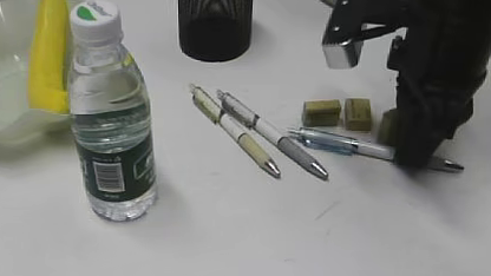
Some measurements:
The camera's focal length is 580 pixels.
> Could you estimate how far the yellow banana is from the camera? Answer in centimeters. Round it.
53 cm
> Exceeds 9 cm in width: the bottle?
no
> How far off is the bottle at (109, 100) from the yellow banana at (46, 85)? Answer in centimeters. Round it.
17 cm
